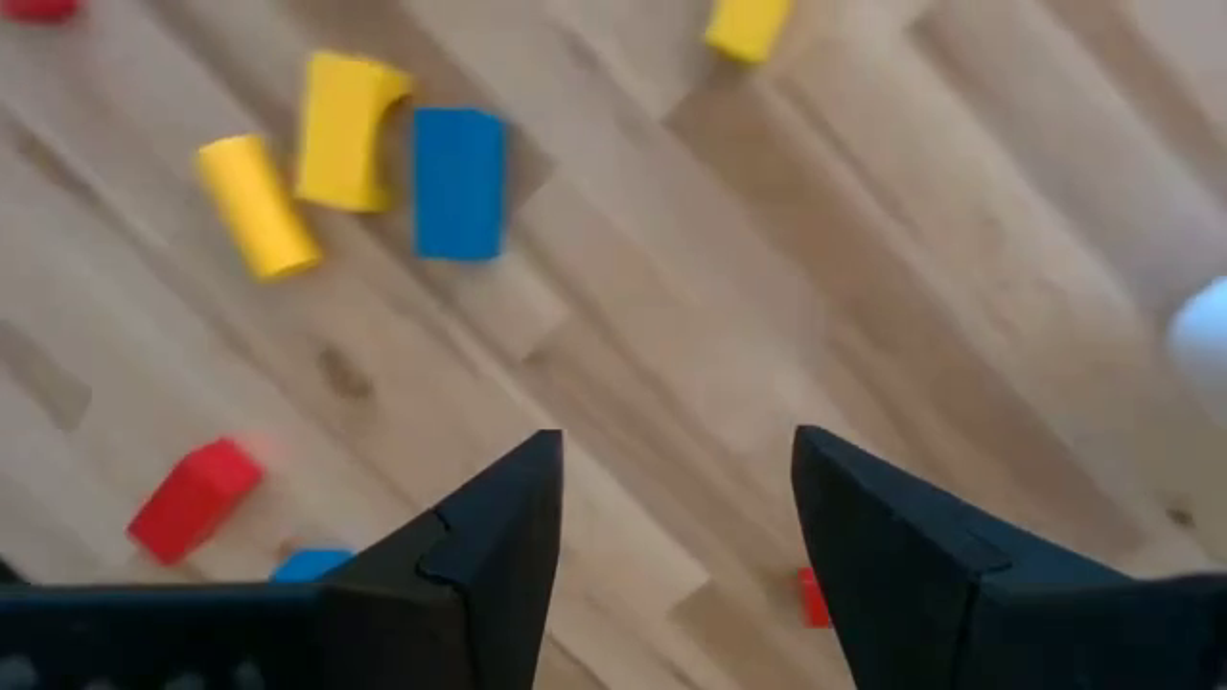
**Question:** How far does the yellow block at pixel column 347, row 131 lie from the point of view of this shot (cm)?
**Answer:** Its depth is about 26.3 centimetres.

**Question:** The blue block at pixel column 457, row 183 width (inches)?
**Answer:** Somewhere near 1.5 inches.

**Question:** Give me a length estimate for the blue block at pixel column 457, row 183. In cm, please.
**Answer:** Probably 6.1 centimetres.

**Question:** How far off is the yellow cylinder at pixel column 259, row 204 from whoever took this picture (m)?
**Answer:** 0.272 metres, roughly.

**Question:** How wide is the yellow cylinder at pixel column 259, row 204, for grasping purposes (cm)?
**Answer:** 3.0 centimetres wide.

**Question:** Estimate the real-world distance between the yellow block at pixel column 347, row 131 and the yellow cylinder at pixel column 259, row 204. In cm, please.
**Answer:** Estimated: 5.3 centimetres.

